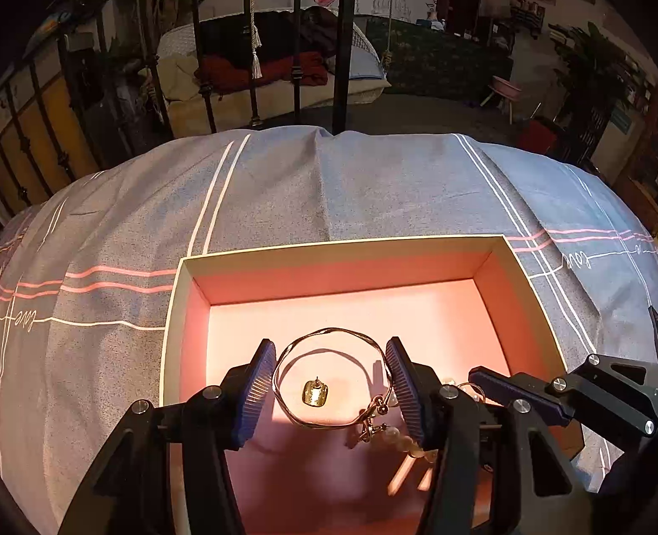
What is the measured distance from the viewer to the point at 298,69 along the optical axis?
1.629ft

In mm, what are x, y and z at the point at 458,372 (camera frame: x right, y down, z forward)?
(81, 65, 139)

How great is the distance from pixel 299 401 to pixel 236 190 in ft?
0.603

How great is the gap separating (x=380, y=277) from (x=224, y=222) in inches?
5.14

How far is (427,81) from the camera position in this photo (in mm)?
1773

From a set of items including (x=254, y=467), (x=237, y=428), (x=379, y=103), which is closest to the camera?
(x=237, y=428)

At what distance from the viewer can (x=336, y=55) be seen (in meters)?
0.500

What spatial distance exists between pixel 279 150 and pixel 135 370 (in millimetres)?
244

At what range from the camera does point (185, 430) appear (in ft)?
0.181

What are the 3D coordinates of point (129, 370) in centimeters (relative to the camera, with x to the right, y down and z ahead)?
(-12.9, 6.5, 12.0)

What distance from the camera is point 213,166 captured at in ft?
0.743

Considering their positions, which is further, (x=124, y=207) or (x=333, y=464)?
(x=124, y=207)

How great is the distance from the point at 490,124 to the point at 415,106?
2.465 feet

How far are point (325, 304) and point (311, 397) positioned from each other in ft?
0.196

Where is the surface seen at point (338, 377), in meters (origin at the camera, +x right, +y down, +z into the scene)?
(0.005, 0.062, 0.137)

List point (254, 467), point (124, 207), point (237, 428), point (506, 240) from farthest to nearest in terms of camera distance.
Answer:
point (124, 207) > point (506, 240) > point (254, 467) > point (237, 428)

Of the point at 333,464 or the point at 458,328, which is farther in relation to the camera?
the point at 458,328

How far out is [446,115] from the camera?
1651 millimetres

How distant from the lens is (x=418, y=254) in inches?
5.78

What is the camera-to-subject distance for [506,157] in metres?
0.301

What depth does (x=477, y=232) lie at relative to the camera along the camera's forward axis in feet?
0.680

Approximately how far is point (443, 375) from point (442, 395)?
0.078 meters
